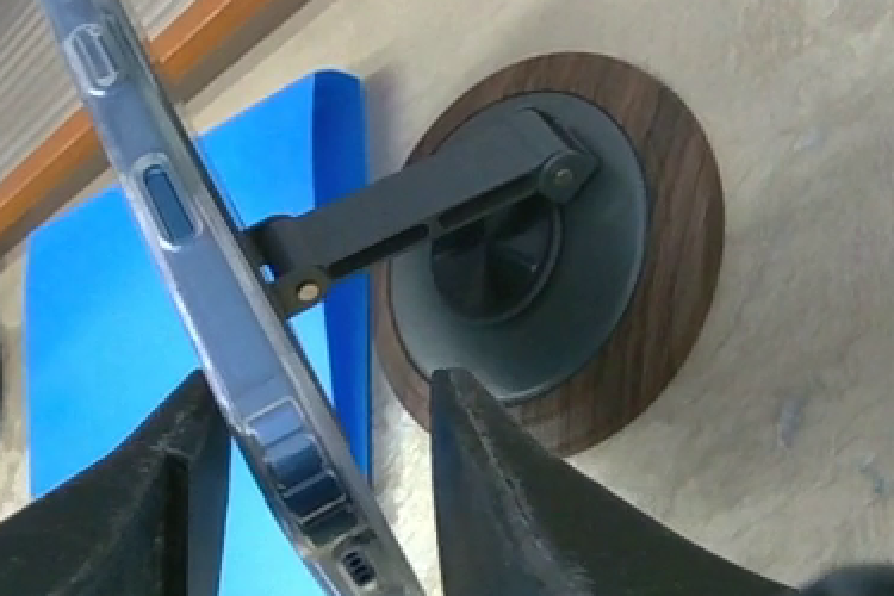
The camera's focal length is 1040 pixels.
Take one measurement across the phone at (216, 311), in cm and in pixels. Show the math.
Real size: about 1.1 cm
Endpoints: (187, 326), (265, 287)
Size in the image = sqrt((265 - 187)^2 + (326 - 287)^2) = 87 px
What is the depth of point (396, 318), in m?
0.248
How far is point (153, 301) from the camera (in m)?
0.323
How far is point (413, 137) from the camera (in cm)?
27.4
